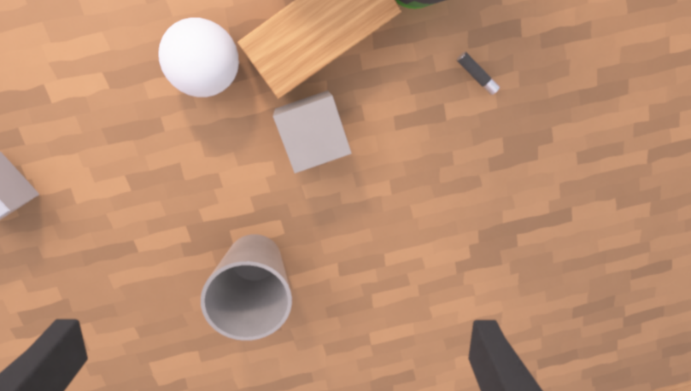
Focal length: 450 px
Prompt: how about the cube at (312,131), is it farther than 16 centimeters from the camera
Return JSON.
Response: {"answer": true}

Prompt: From the camera's viewpoint, is the ball at (198,57) closer in than the cup at (248,290)? Return JSON.
Response: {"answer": true}

Prompt: What's the 3D distance the block at (315,33) to the ball at (198,57) (cm)? Return JSON.
Response: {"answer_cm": 8.6}

